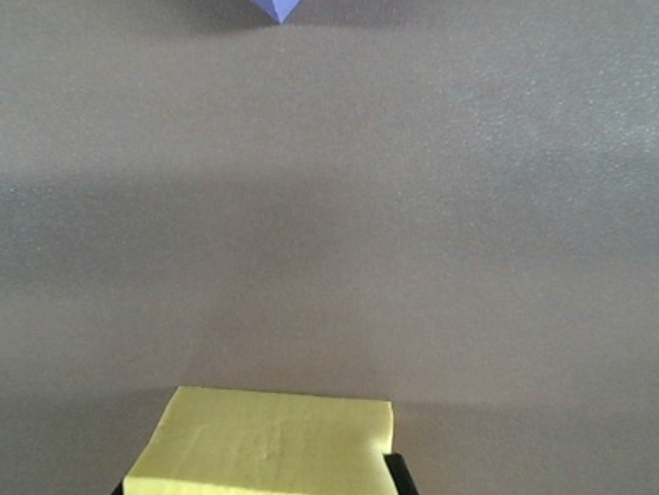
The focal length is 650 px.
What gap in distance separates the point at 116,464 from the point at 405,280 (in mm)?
100

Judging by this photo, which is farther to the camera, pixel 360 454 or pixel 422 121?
pixel 422 121

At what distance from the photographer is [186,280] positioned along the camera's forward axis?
0.592 feet

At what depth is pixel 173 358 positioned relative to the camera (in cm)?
18.3

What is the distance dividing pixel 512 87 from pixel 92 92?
0.371 feet

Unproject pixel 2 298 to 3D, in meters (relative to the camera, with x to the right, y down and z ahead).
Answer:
(-0.093, 0.015, 0.181)

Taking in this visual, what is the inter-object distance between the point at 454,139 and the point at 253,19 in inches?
2.45

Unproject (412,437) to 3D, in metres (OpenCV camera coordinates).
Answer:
(0.024, 0.054, 0.185)

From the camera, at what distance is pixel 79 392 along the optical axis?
184 millimetres

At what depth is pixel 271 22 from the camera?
0.561 ft

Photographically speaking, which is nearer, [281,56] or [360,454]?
[360,454]

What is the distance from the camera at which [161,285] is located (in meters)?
0.180

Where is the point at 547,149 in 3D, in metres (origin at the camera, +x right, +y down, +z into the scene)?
(0.058, -0.026, 0.175)

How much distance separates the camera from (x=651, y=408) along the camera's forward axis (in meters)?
0.184

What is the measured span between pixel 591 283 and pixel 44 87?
15.9cm

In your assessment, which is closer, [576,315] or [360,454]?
[360,454]

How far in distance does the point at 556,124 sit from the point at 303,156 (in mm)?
68

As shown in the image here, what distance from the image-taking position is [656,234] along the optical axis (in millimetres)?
178

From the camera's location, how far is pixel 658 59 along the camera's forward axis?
172mm

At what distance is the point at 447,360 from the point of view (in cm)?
18.2
